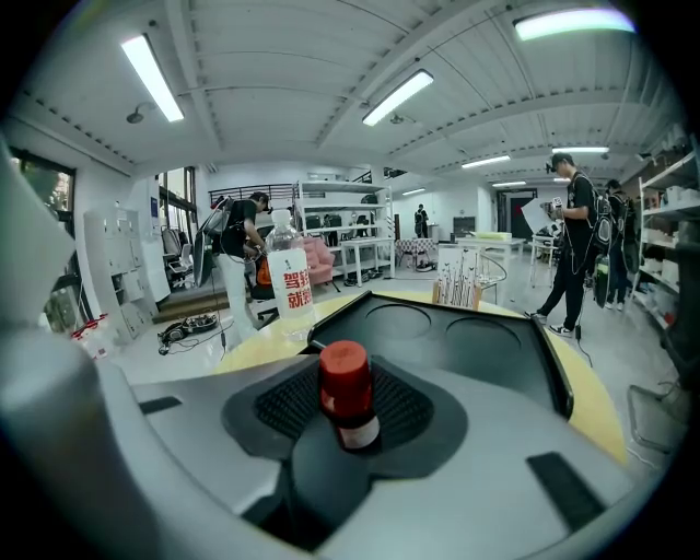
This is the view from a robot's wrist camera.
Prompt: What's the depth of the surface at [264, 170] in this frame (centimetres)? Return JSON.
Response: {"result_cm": 619.3}

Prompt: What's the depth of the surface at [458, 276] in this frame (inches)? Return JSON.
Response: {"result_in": 12.6}

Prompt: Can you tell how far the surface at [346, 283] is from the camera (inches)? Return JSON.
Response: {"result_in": 112.2}

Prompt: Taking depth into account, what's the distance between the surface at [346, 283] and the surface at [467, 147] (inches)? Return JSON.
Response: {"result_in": 165.5}

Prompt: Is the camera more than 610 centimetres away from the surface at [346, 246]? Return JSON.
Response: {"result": false}

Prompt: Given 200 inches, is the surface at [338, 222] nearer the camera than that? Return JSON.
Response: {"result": true}

